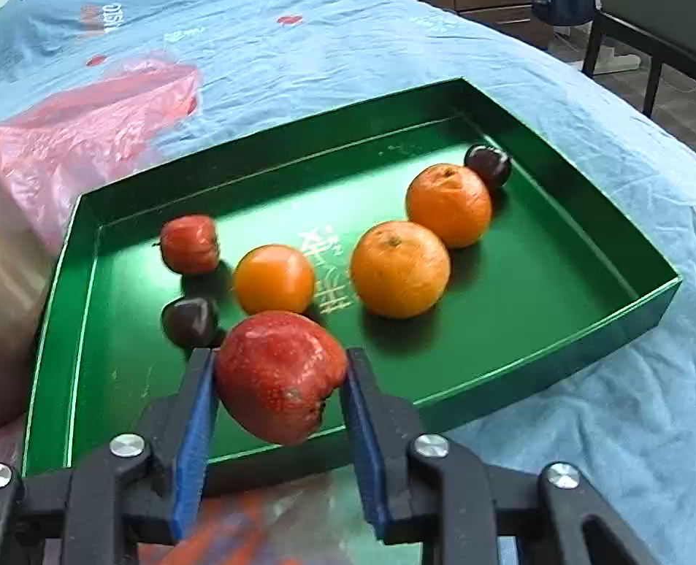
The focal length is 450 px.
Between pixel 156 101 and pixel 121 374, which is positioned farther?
pixel 156 101

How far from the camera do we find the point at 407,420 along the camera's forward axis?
0.094 meters

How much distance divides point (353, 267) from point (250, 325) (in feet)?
0.313

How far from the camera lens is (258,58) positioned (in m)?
0.482

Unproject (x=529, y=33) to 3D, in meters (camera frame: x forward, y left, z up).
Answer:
(1.510, -0.775, 0.970)

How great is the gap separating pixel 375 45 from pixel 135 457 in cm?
49.1

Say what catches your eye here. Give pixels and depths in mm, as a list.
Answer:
- green tray (545, 280): 213 mm

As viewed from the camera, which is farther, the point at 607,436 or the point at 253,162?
the point at 253,162

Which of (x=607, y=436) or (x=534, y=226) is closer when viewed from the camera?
(x=607, y=436)

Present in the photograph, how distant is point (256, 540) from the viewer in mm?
144

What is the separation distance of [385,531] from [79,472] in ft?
0.183

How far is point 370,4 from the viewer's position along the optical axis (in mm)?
624

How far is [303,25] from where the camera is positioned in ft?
1.845

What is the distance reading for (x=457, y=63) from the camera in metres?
0.391

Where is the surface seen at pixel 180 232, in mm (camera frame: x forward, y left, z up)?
(228, 90, 26)

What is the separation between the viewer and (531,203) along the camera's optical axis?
0.820 ft

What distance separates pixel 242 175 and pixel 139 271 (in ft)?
0.328

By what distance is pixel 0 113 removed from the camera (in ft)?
1.841
